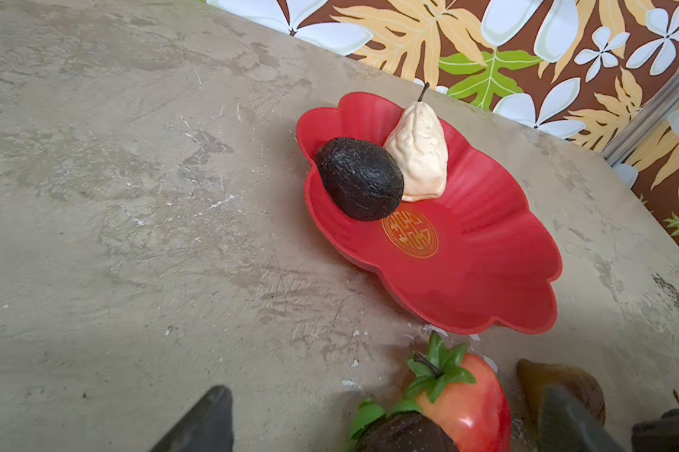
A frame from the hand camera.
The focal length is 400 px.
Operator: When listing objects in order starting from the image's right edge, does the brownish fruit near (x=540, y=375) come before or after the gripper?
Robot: Before.
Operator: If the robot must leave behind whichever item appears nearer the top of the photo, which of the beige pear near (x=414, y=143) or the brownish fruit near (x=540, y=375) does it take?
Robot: The brownish fruit.
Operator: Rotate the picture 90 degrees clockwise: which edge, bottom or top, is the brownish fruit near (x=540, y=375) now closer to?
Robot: Bottom.
